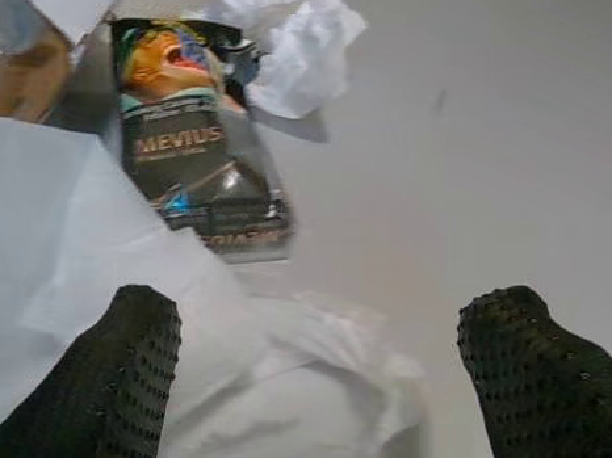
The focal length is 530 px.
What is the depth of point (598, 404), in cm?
6.5
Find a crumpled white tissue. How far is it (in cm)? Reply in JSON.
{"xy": [293, 42], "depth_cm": 23.1}
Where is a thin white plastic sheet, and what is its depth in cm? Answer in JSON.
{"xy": [62, 251], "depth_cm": 12.4}
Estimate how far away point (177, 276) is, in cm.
13.7
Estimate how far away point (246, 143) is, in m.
0.181
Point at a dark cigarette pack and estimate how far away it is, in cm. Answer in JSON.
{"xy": [192, 134], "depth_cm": 17.3}
